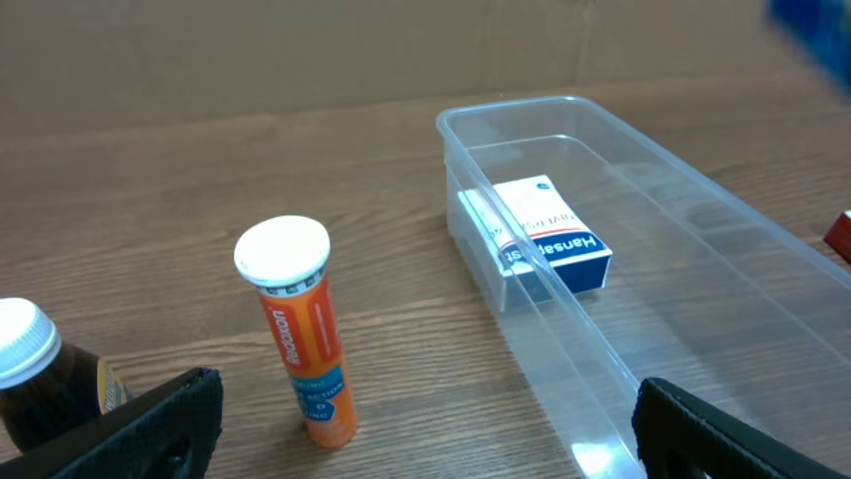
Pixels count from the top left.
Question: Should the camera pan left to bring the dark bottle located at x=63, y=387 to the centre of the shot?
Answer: yes

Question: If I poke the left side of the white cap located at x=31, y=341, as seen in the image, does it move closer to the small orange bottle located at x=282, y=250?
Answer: yes

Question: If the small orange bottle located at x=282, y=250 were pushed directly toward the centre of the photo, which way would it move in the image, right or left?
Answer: right

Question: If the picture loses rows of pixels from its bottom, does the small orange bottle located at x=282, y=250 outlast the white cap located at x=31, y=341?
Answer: yes

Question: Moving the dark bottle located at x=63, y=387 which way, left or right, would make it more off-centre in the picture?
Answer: left

